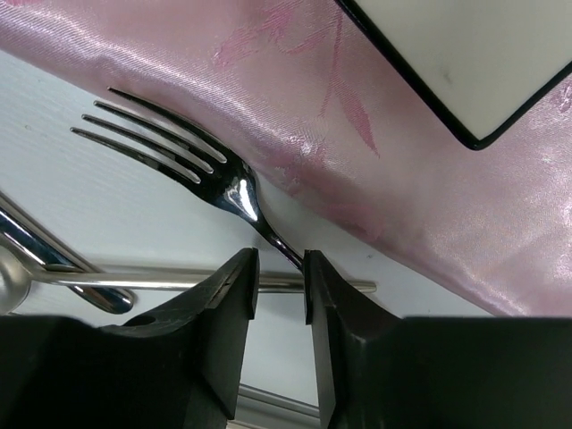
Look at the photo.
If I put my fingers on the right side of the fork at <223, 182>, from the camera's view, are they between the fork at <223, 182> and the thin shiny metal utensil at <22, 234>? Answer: no
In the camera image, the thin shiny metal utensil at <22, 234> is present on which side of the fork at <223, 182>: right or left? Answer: left
